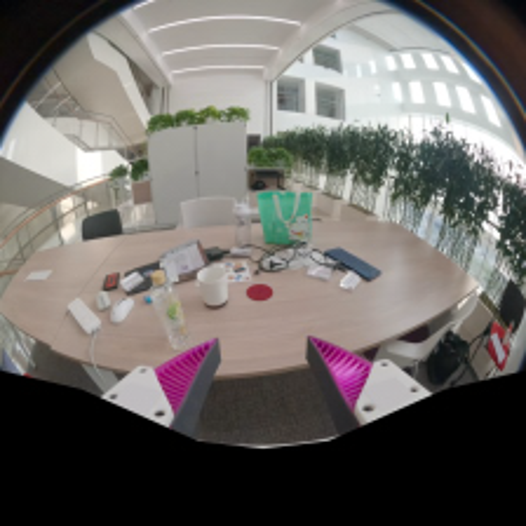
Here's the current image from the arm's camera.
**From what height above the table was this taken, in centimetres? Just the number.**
44

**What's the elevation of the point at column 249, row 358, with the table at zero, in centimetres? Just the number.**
0

